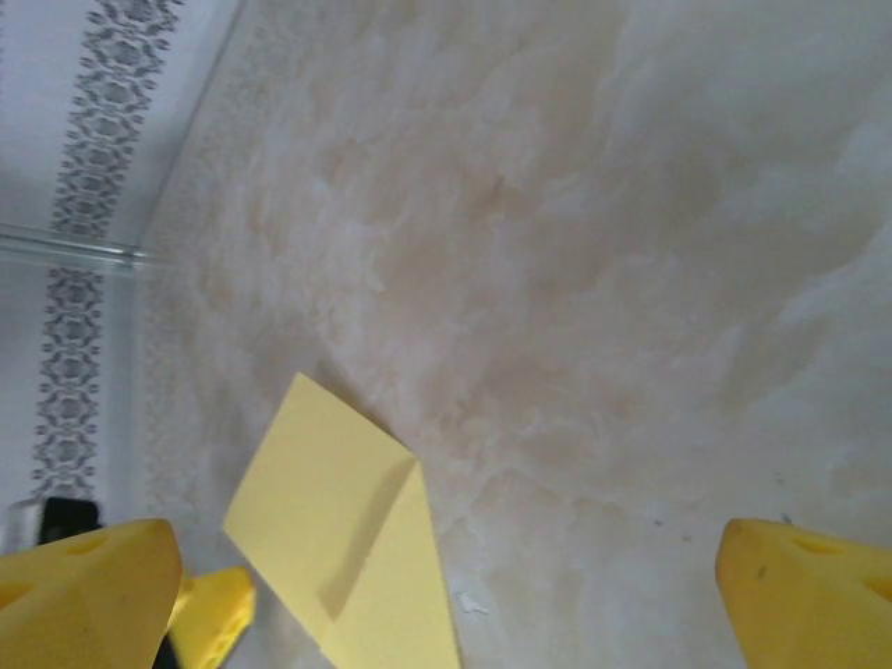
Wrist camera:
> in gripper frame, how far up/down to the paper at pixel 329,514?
down 11.4 cm
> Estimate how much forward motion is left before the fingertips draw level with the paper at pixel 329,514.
12.8 cm
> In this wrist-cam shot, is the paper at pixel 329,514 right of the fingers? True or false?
false
